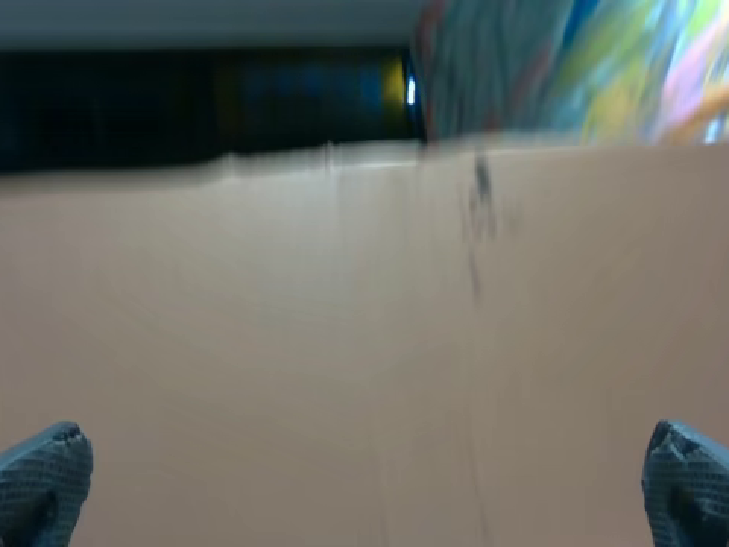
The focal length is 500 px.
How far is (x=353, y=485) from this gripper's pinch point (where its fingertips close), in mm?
641

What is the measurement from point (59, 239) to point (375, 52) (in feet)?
8.736

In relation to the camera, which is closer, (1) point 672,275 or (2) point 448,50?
(1) point 672,275

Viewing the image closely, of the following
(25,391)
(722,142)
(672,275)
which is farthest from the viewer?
(722,142)

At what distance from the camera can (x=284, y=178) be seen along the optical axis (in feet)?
2.530

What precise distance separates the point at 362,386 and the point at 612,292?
1.486 feet

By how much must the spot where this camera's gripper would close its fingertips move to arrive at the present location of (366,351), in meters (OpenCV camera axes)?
(0.006, 0.082, 0.635)

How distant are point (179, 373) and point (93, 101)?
8.229 feet

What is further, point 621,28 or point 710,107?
point 621,28

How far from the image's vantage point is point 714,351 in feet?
2.748

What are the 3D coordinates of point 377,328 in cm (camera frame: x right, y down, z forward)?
(1.9, 8.3, 74.1)

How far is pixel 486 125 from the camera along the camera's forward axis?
7.081ft

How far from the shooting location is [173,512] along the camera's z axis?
0.637 metres

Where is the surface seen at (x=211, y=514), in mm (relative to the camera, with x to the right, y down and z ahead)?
(-202, 318, 643)

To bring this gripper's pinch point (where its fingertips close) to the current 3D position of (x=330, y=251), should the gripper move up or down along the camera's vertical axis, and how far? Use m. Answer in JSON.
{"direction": "up", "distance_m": 0.068}

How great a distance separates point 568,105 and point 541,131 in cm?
16.5

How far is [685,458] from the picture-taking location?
0.258ft

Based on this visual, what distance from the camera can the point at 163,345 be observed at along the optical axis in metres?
0.686

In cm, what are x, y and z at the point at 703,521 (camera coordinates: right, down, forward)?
(4.9, 3.6, 7.1)

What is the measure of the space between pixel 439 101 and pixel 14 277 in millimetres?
2332

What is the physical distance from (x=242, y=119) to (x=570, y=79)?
1.794m

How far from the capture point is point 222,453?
2.178 feet

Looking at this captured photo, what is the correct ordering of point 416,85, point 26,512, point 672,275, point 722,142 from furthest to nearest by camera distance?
point 416,85 > point 722,142 > point 672,275 > point 26,512

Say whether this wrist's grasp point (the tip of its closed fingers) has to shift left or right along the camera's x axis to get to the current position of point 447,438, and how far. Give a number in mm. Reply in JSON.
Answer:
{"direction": "right", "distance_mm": 123}

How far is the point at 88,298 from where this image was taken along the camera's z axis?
0.684 m

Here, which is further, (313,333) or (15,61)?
(15,61)

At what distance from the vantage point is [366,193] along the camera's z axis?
78.9 cm
